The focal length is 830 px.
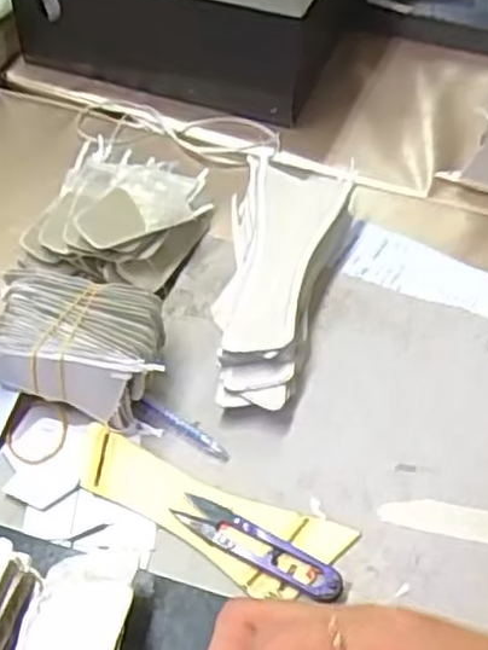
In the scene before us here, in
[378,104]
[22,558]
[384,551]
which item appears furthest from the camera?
[378,104]

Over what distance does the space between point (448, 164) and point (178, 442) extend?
316 millimetres

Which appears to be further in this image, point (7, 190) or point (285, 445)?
point (7, 190)

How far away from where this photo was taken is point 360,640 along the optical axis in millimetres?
232

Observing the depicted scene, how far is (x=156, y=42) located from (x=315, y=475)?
0.38 m

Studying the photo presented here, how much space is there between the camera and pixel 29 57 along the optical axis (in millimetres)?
719

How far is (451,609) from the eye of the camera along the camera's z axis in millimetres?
415

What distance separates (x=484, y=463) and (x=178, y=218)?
0.25 meters

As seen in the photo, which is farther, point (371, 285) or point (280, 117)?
point (280, 117)

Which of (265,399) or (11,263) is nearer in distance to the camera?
(265,399)

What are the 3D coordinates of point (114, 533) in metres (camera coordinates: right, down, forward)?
(-0.071, 0.113, 0.436)

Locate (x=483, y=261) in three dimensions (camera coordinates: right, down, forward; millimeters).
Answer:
(164, -42, 581)

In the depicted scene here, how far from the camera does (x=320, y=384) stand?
502 mm

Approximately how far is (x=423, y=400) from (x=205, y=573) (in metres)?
0.17

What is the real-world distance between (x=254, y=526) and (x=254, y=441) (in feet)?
0.19

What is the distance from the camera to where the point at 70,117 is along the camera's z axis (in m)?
0.69

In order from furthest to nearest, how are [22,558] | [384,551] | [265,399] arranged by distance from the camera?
[265,399], [384,551], [22,558]

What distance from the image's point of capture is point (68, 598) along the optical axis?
1.170 ft

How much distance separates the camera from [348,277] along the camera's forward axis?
1.869 ft

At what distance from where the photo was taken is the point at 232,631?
25.1 centimetres

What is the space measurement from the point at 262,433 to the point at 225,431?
2.2 cm

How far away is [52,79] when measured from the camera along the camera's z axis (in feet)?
2.33

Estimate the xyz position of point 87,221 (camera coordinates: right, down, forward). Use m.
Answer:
(-0.099, -0.064, 0.528)
